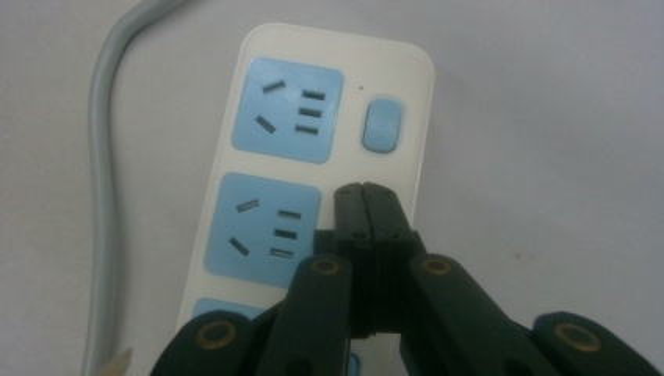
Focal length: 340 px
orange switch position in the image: not visible
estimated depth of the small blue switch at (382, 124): 11.5 cm
